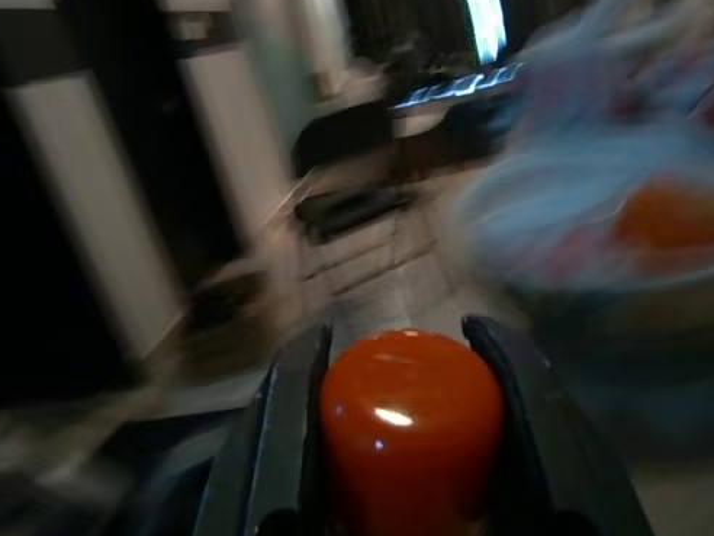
From the lens, the orange cap at (409, 448) is about 2.8 in away.
The camera is separated from the surface at (485, 344) by 3.5 in.
The surface at (562, 395) sits 3.1 in from the camera.
As far as I can tell, the surface at (275, 481) is 2.7 in from the camera.
Of the surface at (608, 16) and the surface at (224, 478), the one with the larger depth is the surface at (608, 16).
The camera's distance to the surface at (454, 478) comes out to 2.9 in.
The camera is separated from the surface at (327, 421) by 3.0 in.
The direct distance between the surface at (454, 478) and the orange cap at (409, 448) works out to 0.3 in.
